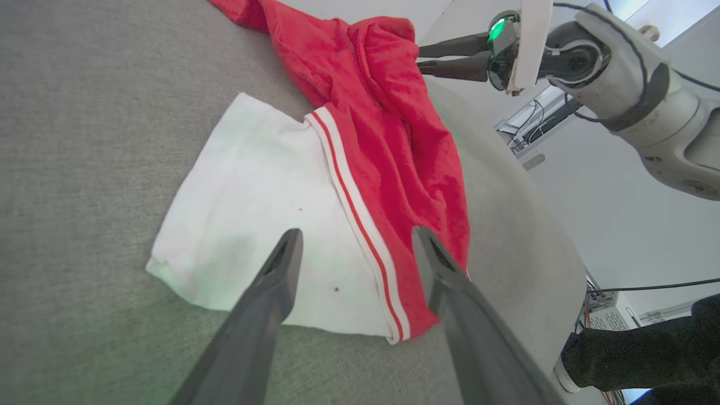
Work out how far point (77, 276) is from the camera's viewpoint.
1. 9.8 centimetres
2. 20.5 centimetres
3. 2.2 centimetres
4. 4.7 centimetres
1. 9.8 centimetres
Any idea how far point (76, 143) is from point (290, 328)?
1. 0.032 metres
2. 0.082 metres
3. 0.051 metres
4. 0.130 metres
4. 0.130 metres
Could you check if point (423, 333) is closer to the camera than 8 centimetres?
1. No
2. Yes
1. No
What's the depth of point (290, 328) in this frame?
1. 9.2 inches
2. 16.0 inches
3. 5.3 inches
3. 5.3 inches
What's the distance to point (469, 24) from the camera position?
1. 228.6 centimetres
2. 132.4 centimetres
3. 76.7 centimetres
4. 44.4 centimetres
3. 76.7 centimetres
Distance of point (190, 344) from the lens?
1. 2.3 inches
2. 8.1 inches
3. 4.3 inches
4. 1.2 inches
3. 4.3 inches
